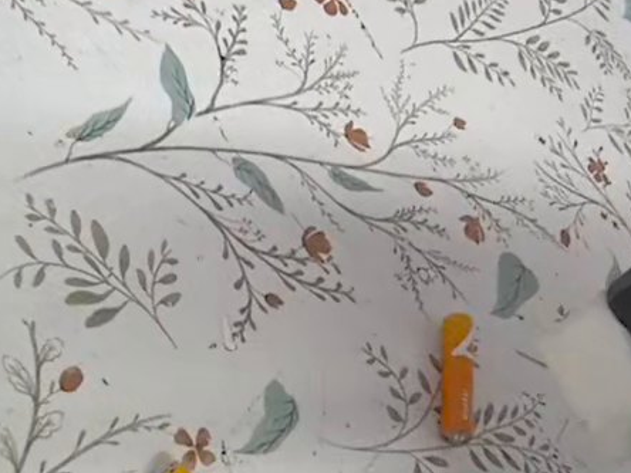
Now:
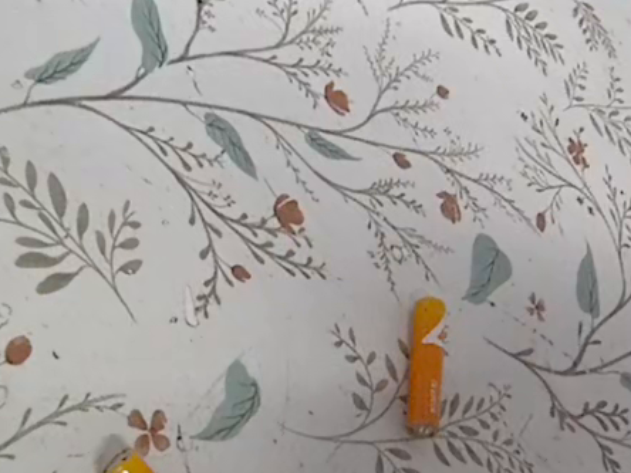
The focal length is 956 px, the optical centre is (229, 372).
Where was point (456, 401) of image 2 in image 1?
[490, 410]
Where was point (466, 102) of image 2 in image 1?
[484, 131]
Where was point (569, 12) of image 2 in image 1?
[581, 40]
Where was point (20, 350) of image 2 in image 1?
[73, 378]
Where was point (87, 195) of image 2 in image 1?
[127, 237]
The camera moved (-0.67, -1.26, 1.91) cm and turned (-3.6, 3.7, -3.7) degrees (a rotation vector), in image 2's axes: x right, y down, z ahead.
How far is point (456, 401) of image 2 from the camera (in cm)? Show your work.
Match in image 1: (490, 410)
Lens distortion: small
Without the rotation = (490, 410) rotated by (3.6, -3.7, 3.7) degrees = (424, 364)
Parallax in y = 364 - 401 = -37 px
Pixels from centre = 364 - 372 = -8 px
Depth = (focal length × move down - pixels from centre × move ahead) / parallax = (956 × (-1.26) - (-8) × 1.91) / (-37) = (-1204.56 - (-15.28)) / (-37) = -1189.28 / (-37) = 32.1 cm
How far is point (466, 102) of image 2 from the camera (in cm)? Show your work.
Match in image 1: (484, 131)
Lens distortion: small, but non-square pixels can throw off triangulation
Depth ≈ 36.8 cm
